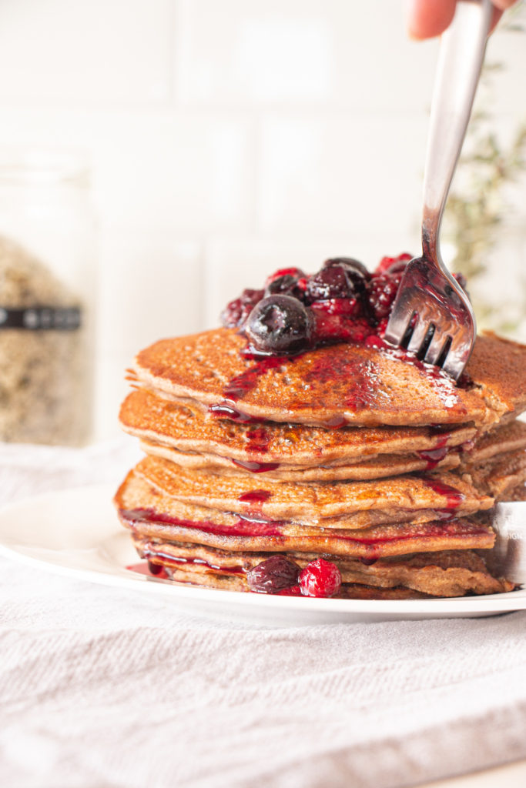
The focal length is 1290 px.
* **the blueberry at pixel (278, 325) distance from viewpoint:** 35 centimetres
* **the raspberry at pixel (273, 575) distance from viewpoint:** 33 centimetres
* **the golden brown pancake at pixel (286, 532) distance from viewpoint:** 33 centimetres
* **point (470, 669) distance from viewpoint:** 30 centimetres
* **point (227, 486) distance from viewpoint:** 34 centimetres
